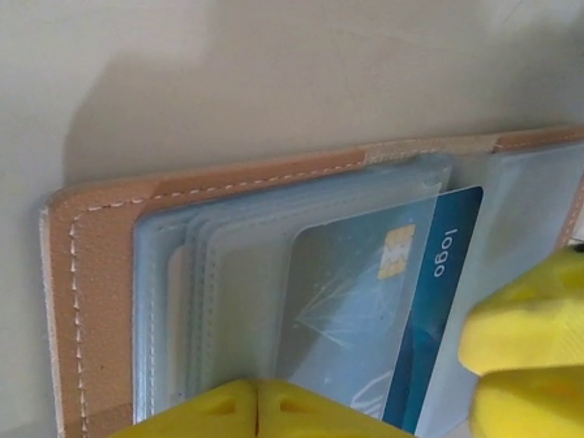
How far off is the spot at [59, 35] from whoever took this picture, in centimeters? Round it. Roughly 6 cm from the viewpoint.
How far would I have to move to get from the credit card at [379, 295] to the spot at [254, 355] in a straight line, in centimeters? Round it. They're about 3 cm apart.
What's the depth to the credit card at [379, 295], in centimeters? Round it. The depth is 11 cm.
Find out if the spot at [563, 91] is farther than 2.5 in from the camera yes
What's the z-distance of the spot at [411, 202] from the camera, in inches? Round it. 4 in.
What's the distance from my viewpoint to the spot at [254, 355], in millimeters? 89 mm.
